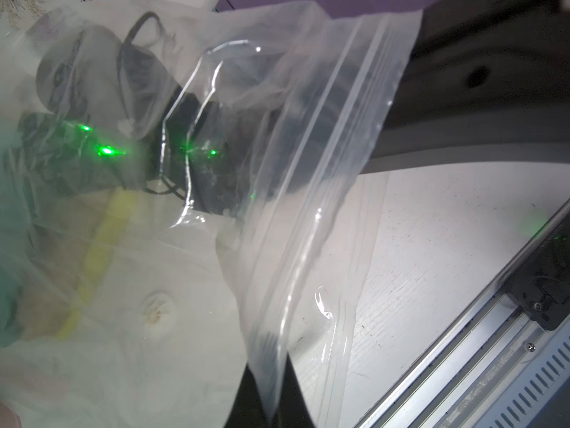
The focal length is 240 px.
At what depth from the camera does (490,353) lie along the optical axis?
33.7 centimetres

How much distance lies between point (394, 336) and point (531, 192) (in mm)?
282

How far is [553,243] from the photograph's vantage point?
35.3 centimetres

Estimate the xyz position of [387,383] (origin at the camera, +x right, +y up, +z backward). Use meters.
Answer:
(0.134, -0.209, -0.328)

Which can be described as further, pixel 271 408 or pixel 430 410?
pixel 430 410

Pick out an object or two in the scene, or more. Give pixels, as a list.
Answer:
- vacuum bag [305, 177]

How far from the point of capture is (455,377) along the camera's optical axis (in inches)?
13.05

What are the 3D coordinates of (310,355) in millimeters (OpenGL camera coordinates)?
(34, -179, -329)

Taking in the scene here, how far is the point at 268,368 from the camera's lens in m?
0.075

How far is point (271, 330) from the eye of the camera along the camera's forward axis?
0.788 feet

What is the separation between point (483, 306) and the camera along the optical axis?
0.347m

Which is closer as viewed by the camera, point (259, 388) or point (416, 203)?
point (259, 388)

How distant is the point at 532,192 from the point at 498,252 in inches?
3.97

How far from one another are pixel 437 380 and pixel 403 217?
0.672ft

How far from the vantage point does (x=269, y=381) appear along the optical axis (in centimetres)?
7.1

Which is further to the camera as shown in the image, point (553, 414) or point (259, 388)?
point (553, 414)

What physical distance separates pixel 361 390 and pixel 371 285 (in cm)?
12.8

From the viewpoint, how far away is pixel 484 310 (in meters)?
0.346
